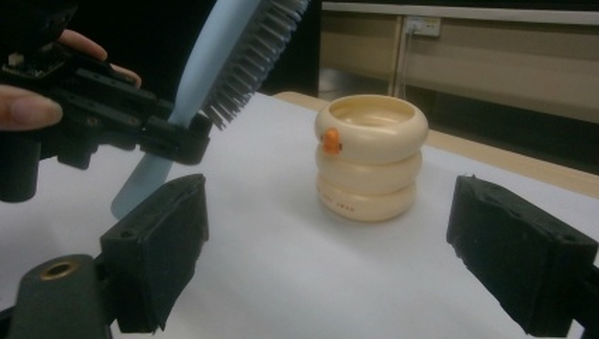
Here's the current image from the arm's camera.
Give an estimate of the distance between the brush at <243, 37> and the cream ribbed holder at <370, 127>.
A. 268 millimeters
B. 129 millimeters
B
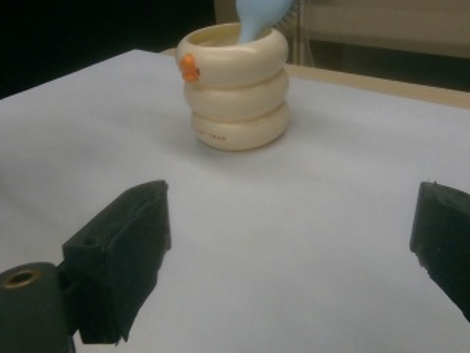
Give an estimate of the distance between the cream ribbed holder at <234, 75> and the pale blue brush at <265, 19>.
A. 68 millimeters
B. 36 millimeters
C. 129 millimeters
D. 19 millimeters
A
